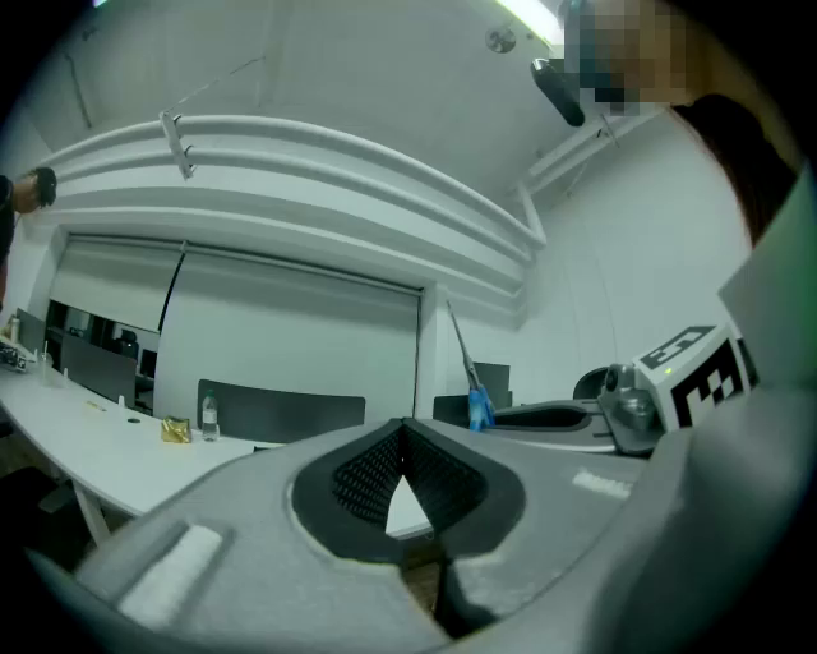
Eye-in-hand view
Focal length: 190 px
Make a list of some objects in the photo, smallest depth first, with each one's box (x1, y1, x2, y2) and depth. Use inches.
- gray desk divider: [197, 379, 365, 443]; 27.8 in
- white roller blind: [154, 253, 419, 420]; 39.6 in
- gray desk divider: [475, 363, 512, 410]; 47.4 in

